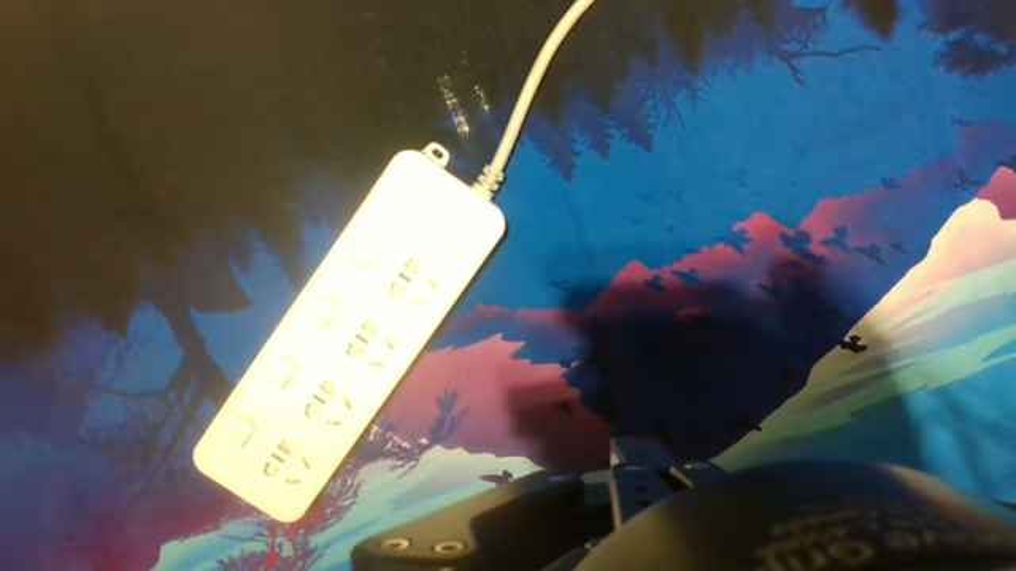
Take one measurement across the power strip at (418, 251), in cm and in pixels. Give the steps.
Actual size ≈ 7.4 cm
Edges: (358, 209), (467, 285)
Apparent size = √((467 − 358)² + (285 − 209)²) = 133 px
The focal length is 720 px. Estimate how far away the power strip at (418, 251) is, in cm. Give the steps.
Depth = focal length × actual size / apparent size = 720 × 7.4 / 133 = 40.1 cm
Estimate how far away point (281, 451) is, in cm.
42.2
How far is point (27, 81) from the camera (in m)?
0.399
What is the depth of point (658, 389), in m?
0.433
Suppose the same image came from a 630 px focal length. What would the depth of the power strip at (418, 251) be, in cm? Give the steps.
Depth = focal length × actual size / apparent size = 630 × 7.4 / 133 = 35.1 cm
